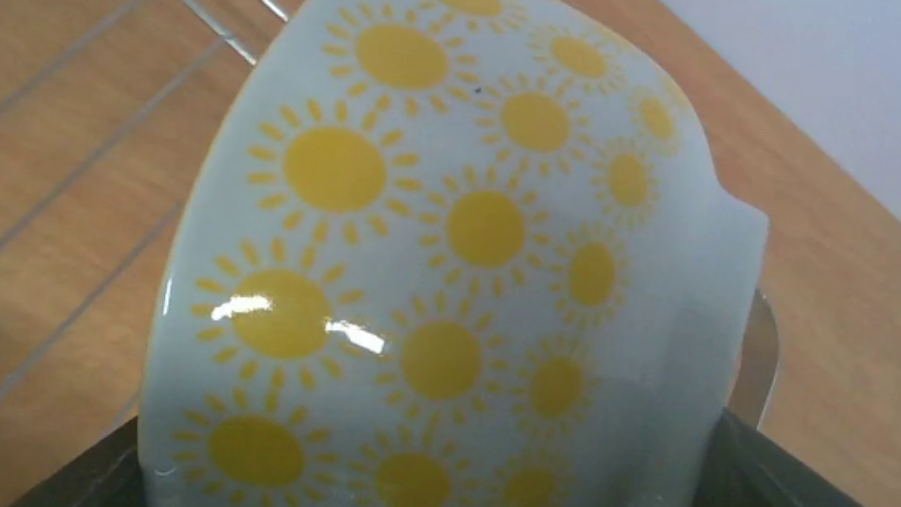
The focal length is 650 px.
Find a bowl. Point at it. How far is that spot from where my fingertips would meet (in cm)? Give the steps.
Where the fingertips would meet: pixel (429, 427), depth ≈ 9.5 cm
Bowl: pixel (447, 284), depth ≈ 6.7 cm
Ahead = object depth - fingertip depth = 6.7 - 9.5 = -2.8 cm
Right of the fingertips ≈ 0.2 cm
Down from the fingertips ≈ -2.5 cm
Straight-line distance = sqrt(ahead^2 + right^2 + down^2) = sqrt((-2.8)^2 + 0.2^2 + (-2.5)^2) = 3.8 cm
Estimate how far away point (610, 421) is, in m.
0.073
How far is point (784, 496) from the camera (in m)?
0.061
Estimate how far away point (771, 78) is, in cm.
40.9
